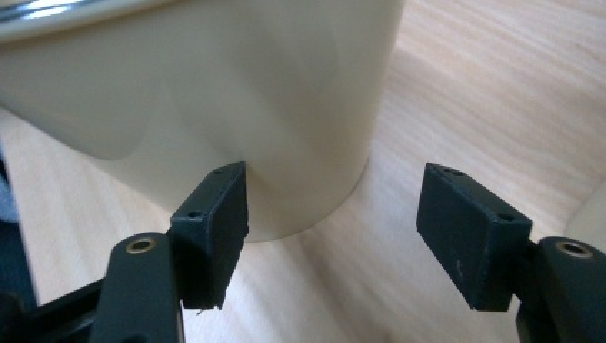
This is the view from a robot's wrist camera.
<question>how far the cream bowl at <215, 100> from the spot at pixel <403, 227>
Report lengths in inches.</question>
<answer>4.5 inches</answer>
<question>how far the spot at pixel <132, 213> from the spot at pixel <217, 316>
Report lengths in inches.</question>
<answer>3.3 inches</answer>
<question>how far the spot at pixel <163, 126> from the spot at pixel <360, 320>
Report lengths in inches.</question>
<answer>4.6 inches</answer>
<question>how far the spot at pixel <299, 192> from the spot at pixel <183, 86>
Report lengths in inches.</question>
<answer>2.9 inches</answer>
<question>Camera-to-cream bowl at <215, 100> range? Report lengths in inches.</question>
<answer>3.7 inches</answer>
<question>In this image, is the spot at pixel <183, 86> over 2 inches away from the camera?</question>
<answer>Yep</answer>
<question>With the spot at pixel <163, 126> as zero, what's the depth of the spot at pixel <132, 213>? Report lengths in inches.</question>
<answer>3.4 inches</answer>
